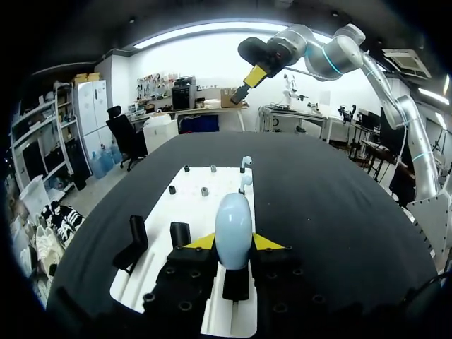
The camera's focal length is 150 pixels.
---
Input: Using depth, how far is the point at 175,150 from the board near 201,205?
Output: Roughly 30.9 cm.
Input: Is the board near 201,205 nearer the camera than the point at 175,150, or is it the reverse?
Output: The board near 201,205.
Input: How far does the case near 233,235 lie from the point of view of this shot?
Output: Roughly 8.8 cm.
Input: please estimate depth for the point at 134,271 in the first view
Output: Roughly 11.5 cm.
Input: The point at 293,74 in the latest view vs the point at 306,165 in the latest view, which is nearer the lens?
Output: The point at 306,165 in the latest view.
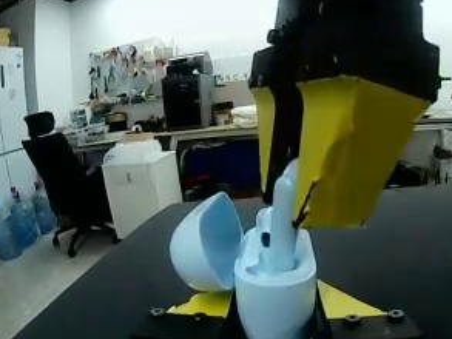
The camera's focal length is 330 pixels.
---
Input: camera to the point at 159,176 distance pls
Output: Roughly 225.4 cm.
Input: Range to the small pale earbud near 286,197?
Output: Roughly 8.0 cm.
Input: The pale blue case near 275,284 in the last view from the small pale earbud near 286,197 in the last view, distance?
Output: Roughly 2.2 cm.
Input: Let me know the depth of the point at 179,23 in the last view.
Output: Roughly 314.5 cm.
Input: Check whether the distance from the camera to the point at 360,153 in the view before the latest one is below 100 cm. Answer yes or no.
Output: No.
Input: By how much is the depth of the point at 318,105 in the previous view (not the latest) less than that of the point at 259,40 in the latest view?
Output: 86.6 cm.
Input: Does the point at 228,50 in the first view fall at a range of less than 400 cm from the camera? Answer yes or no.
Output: Yes.
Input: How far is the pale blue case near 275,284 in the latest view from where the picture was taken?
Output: Roughly 7.8 cm.
